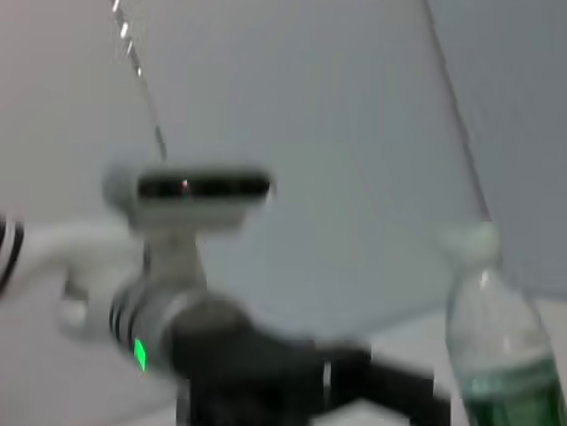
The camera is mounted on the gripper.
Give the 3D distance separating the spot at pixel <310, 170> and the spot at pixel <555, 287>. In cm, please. 30.6 cm
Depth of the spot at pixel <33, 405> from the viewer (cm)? 78.7 cm
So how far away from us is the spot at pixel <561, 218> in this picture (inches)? 30.8 in
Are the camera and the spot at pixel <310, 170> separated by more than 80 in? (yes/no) no
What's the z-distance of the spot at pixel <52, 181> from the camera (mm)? 787 mm
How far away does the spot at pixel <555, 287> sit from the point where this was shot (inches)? 32.7 in
